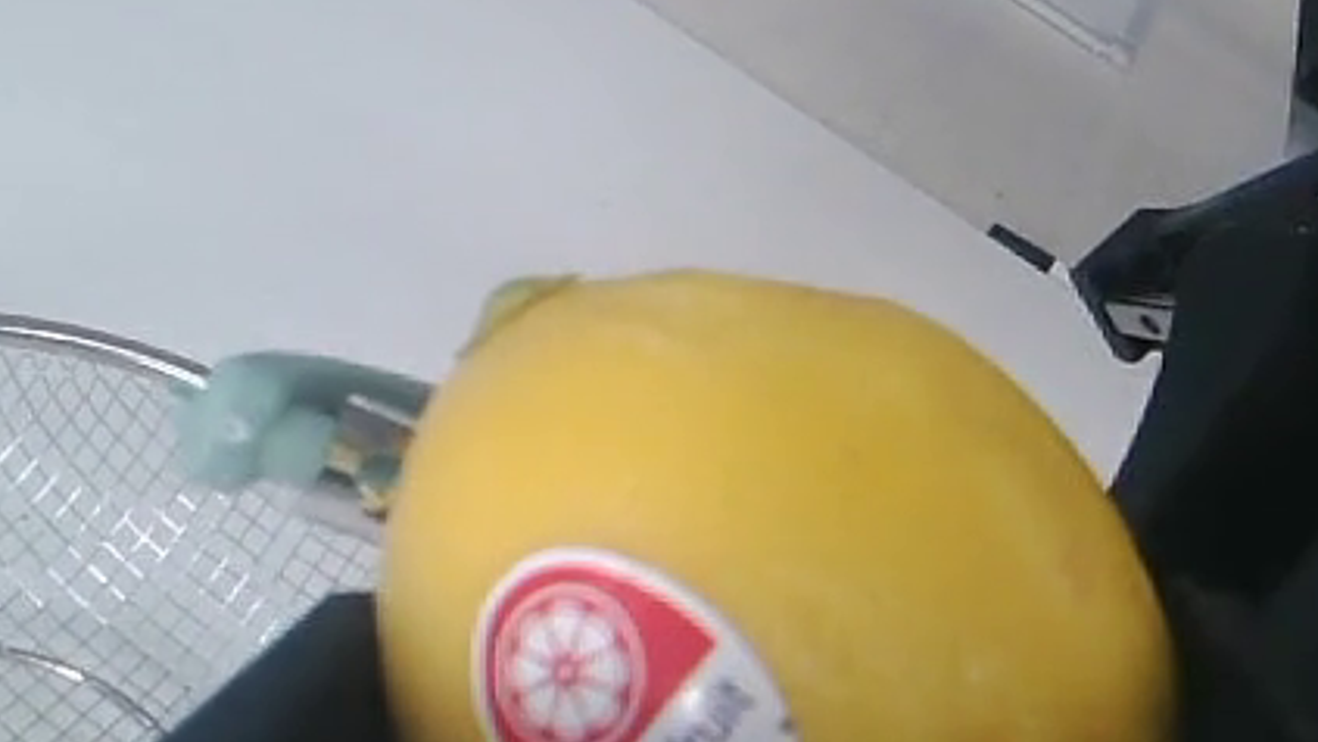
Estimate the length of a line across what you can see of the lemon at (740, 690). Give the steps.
Real span: about 5.3 cm
Endpoints: (387, 690), (1173, 690)
Span in pixels = 1173 - 387 = 786 px
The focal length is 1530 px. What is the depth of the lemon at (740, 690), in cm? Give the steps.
Depth = focal length * real span / span in pixels = 1530 * 5.3 / 786 = 10.3 cm
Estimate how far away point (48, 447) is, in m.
0.358
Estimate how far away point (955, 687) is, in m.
0.093
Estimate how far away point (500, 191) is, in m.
0.589
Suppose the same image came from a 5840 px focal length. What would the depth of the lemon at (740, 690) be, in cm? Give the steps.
Depth = focal length * real span / span in pixels = 5840 * 5.3 / 786 = 39.4 cm
